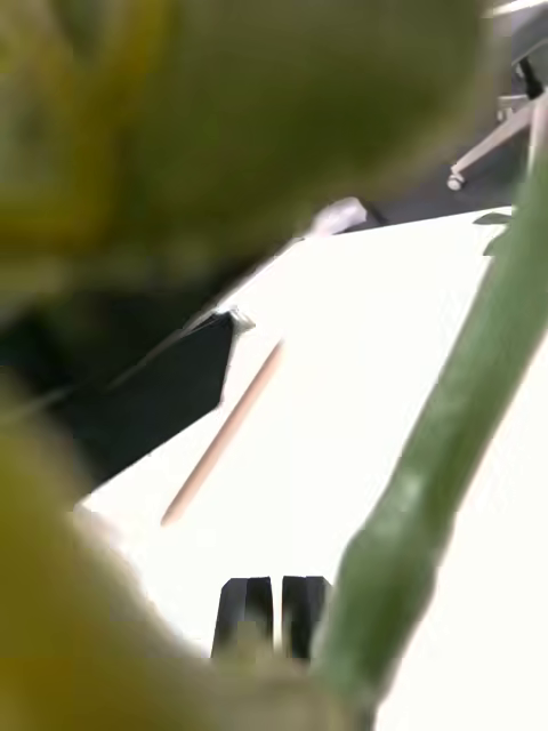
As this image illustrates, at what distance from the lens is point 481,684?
0.837 feet

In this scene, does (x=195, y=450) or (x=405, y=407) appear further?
(x=195, y=450)

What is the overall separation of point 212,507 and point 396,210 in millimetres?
1867

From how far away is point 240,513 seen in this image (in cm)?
47.8

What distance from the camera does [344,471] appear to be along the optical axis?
0.416 metres

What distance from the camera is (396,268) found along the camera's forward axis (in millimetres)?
545

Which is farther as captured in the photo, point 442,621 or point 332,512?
point 332,512

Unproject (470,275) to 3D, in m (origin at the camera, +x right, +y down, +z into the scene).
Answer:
(0.206, -0.093, 0.453)

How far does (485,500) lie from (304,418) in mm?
220

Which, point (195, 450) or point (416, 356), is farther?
point (195, 450)

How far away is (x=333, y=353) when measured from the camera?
531 mm

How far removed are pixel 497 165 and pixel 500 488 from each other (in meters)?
1.809

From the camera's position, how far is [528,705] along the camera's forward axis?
0.778 ft

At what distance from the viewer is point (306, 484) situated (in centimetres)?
43.8

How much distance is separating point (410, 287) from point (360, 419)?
172 mm

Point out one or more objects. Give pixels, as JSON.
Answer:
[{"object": "stem", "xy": [458, 458]}]

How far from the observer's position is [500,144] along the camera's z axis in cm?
177.0

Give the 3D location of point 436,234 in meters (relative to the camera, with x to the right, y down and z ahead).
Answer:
(0.200, -0.158, 0.532)
